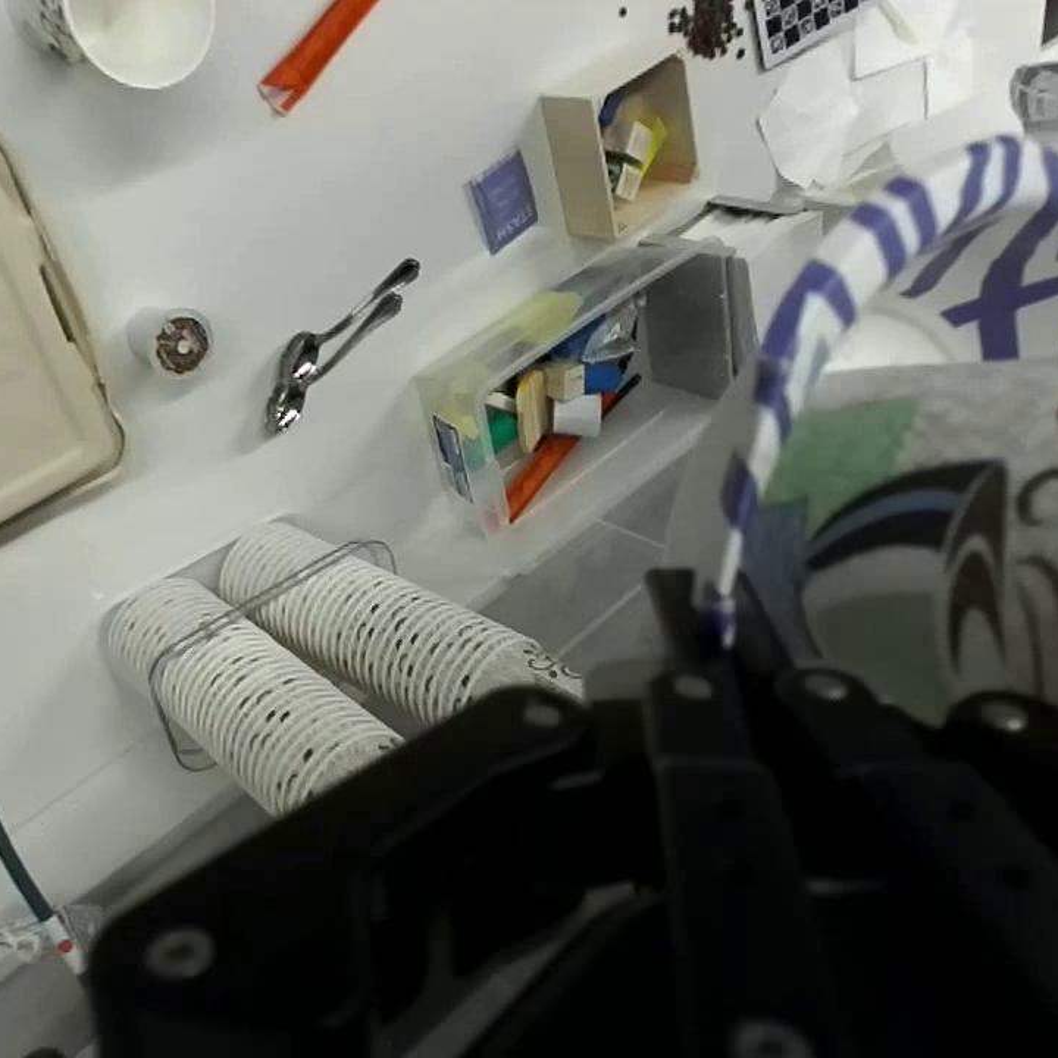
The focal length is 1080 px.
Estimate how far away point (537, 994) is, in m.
0.09
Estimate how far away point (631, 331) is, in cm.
112.2
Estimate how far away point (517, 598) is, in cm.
97.4
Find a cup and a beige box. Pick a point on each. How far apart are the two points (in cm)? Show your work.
Cup: pixel (157, 46), depth ≈ 61.1 cm
Beige box: pixel (647, 71), depth ≈ 100.0 cm
Difference across the image ≈ 36.5 cm
Depth difference = 100.0 − 61.1 = 38.9 cm
Total distance = √(difference across the image² + depth difference²) = √(36.5² + 38.9²) = 53.3 cm
